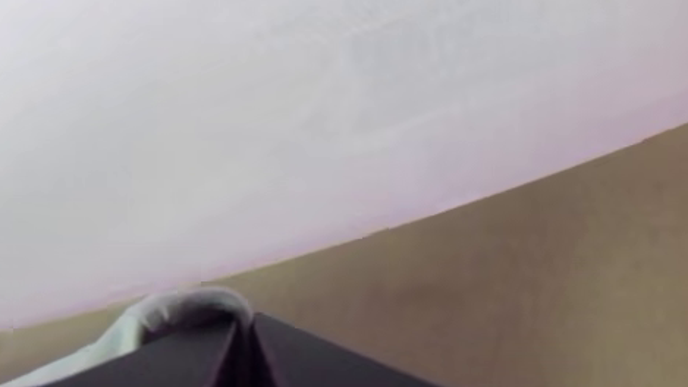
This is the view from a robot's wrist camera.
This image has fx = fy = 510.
Camera distance of the surface at <572, 31>? Answer in a sentence. In camera coordinates, the surface at <572, 31> has a depth of 0.207 m.
Find the distance between the surface at <515, 101> and the surface at <572, 31>. Answer in a sentence. The real-world distance between the surface at <515, 101> and the surface at <572, 31> is approximately 0.045 m.
What distance separates the surface at <439, 277> from the camera? Answer in a sentence. From where the picture was taken, the surface at <439, 277> is about 0.208 m away.
If you measured straight from the surface at <439, 277> to the surface at <588, 82> with a ruler, what would you get? Answer in a sentence. The real-world distance between the surface at <439, 277> and the surface at <588, 82> is approximately 0.122 m.
farther from camera: the surface at <242, 254> or the surface at <335, 107>? Answer in a sentence. Comparing the surface at <335, 107> and the surface at <242, 254>, the more distant object is the surface at <242, 254>.
Please report the distance between the lens and the surface at <449, 112>. Answer in a sentence. The distance from the camera to the surface at <449, 112> is 0.231 m.
distance camera the surface at <515, 101>
Answer in a sentence. The depth at the surface at <515, 101> is 0.230 m.
Please verify whether the lens is less than 0.4 m from the surface at <588, 82>. Write 1 for yes and 0 for no. 1
